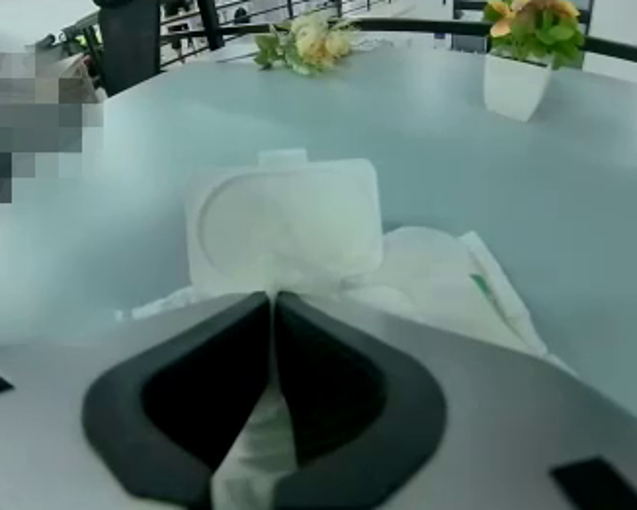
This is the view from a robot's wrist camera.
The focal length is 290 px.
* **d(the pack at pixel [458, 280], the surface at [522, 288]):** 0.06 meters
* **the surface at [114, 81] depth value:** 0.90 meters
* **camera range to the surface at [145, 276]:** 0.19 meters
